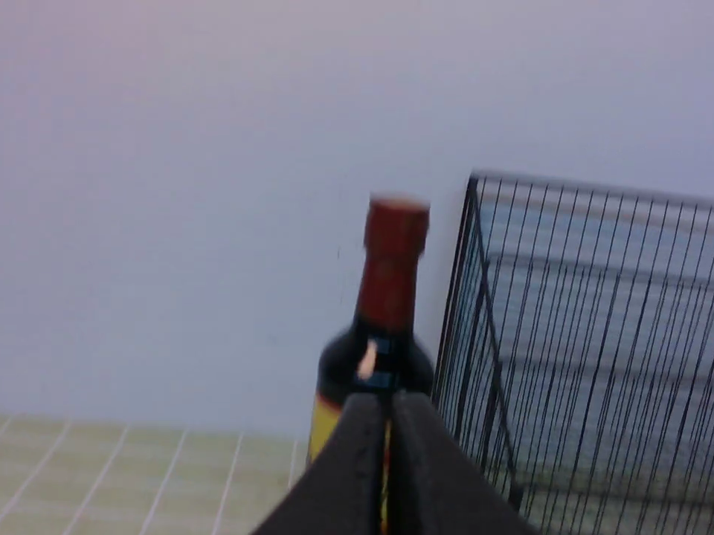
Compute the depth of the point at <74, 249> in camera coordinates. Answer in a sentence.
That's 20.6 inches.
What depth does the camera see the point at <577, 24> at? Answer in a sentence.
Its depth is about 20.2 inches.
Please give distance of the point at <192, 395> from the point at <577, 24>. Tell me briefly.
Somewhere around 16.9 inches.
